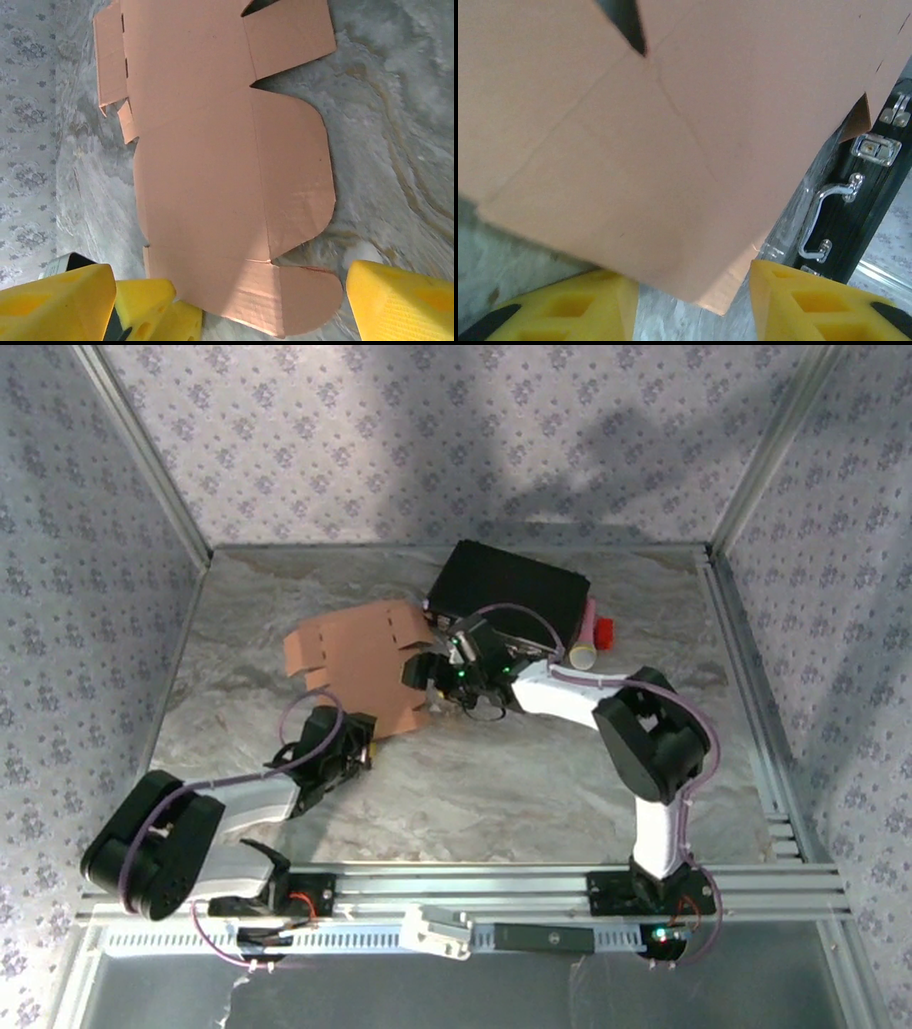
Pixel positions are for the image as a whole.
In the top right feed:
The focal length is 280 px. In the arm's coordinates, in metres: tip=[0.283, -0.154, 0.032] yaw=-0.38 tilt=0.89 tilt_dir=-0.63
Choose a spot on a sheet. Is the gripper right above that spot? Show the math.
Sheet: at (671, 142)
Where the gripper would land: (668, 258)
Gap right in the picture ≈ 0.008 m
Gap up in the picture ≈ 0.042 m
Picture right, in the arm's axes = (cos(yaw), sin(yaw)) = (cos(-0.38), sin(-0.38)) = (0.929, -0.371)
Picture up, in the arm's axes = (-sin(yaw), cos(yaw)) = (0.371, 0.929)
Move = gap right * picture right + gap up * picture up = 0.008 * (0.929, -0.371) + 0.042 * (0.371, 0.929) = (0.023, 0.036) m
New position = tip + move = (0.283, -0.154) + (0.023, 0.036) = (0.306, -0.118) m
Distance to move = sqrt(0.023^2 + 0.036^2) = 0.043 m
Lined up (within 0.02 m)? 0.043 >= 0.02, so no
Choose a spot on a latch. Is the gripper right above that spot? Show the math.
Latch: at (875, 149)
Where the gripper would land: (668, 258)
Gap right in the picture ≈ 0.257 m
Gap up in the picture ≈ -0.066 m, ignoring height (the point only appears above the landing spot because of the viewpoint)
Picture right, in the arm's axes = (cos(yaw), sin(yaw)) = (cos(-0.38), sin(-0.38)) = (0.929, -0.371)
Picture up, in the arm's axes = (-sin(yaw), cos(yaw)) = (0.371, 0.929)
Move = gap right * picture right + gap up * picture up = 0.257 * (0.929, -0.371) + (-0.066) * (0.371, 0.929) = (0.214, -0.157) m
New position = tip + move = (0.283, -0.154) + (0.214, -0.157) = (0.497, -0.311) m
Distance to move = sqrt(0.214^2 + (-0.157)^2) = 0.265 m
Lined up (within 0.02 m)? 0.265 >= 0.02, so no
